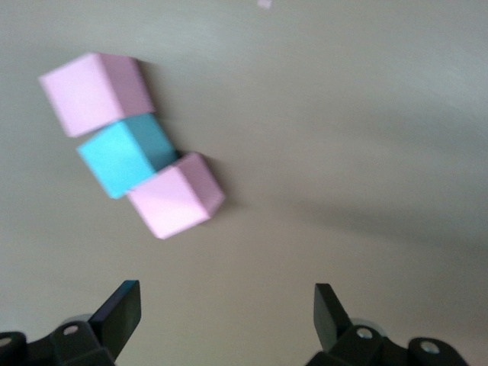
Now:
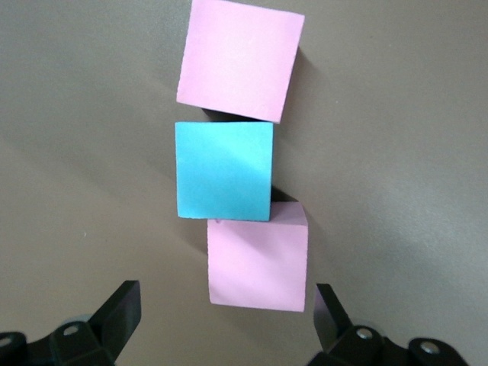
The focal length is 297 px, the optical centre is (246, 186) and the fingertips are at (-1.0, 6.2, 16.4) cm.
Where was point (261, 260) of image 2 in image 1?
[167, 200]
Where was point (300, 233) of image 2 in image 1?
[173, 173]
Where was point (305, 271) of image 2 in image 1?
[190, 191]
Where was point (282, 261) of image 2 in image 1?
[175, 194]
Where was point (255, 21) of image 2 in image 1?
[77, 71]
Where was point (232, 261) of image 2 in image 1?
[155, 209]
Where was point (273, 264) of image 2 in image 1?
[173, 198]
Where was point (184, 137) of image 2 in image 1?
[85, 154]
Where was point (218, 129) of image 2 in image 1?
[98, 140]
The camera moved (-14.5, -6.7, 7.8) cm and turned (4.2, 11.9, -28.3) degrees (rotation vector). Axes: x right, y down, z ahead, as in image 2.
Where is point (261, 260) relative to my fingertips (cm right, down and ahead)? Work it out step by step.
Match in image 1: (167, 200)
Lens distortion: small
Corrected for the turn = (167, 200) rotated by (-4.2, -11.9, 28.3) degrees = (96, 165)
Shift in x = 96 - 261 = -165 px
Pixels from centre = 96 - 246 = -150 px
Depth = (focal length * move right - pixels from centre * move ahead) / shift = (297 * (-14.5) - (-150) * 7.8) / (-165) = (-4306.5 - (-1170)) / (-165) = -3136.5 / (-165) = 19.0 cm
Right of the camera = (x - centre x) * depth / focal length = (261 - 246) * 19.0 / 297 = 1.0 cm
Down from the camera = (y - centre y) * depth / focal length = (260 - 186) * 19.0 / 297 = 4.7 cm
Offset = (right, down, depth) - fingertips = (1.0, 4.7, 19.0) - (-1.0, 6.2, 16.4) = (2.0, -1.5, 2.6) cm
Between the fingers? no
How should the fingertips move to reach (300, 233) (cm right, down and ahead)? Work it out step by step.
Match in image 1: (173, 173)
Lens distortion: small
Corrected for the turn = (173, 173) rotated by (-4.2, -11.9, 28.3) degrees = (117, 143)
Shift in x = 117 - 300 = -183 px
Pixels from centre = 117 - 246 = -129 px
Depth = (focal length * move right - pixels from centre * move ahead) / shift = (297 * (-14.5) - (-129) * 7.8) / (-183) = (-4306.5 - (-1006.2)) / (-183) = -3300.3 / (-183) = 18.0 cm
Right of the camera = (x - centre x) * depth / focal length = (300 - 246) * 18.0 / 297 = 3.3 cm
Down from the camera = (y - centre y) * depth / focal length = (233 - 186) * 18.0 / 297 = 2.8 cm
Offset = (right, down, depth) - fingertips = (3.3, 2.8, 18.0) - (-1.0, 6.2, 16.4) = (4.3, -3.4, 1.6) cm
Between the fingers? no
